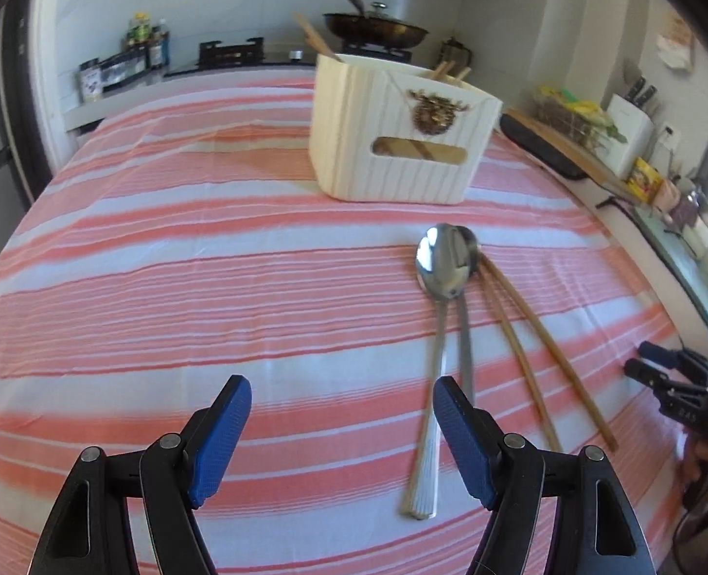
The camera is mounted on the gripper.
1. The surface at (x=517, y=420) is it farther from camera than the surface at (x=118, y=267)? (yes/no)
no
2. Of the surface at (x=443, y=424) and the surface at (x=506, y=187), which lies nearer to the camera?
the surface at (x=443, y=424)
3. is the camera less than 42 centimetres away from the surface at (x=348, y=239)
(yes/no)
yes
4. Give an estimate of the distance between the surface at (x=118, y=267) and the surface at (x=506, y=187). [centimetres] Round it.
about 45 centimetres
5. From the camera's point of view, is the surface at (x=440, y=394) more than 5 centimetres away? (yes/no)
yes
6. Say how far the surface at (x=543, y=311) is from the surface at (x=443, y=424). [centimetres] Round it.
about 18 centimetres
